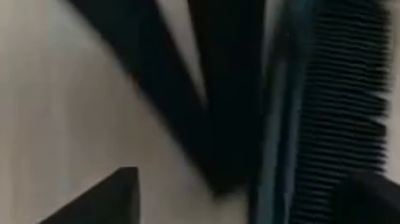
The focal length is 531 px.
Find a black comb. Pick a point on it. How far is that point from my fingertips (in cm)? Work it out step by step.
Where the fingertips would meet: pixel (238, 189), depth ≈ 10.9 cm
Black comb: pixel (330, 61), depth ≈ 11.9 cm
Ahead = object depth − fingertip depth = 11.9 − 10.9 = 1.0 cm
Right of the fingertips ≈ 2.2 cm
Down from the fingertips ≈ -2.7 cm
Total distance = √(ahead² + right² + down²) = √(1.0² + 2.2² + (-2.7)²) = 3.6 cm
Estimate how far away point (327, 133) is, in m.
0.112
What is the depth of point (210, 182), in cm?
11.2
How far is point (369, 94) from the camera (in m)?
0.114
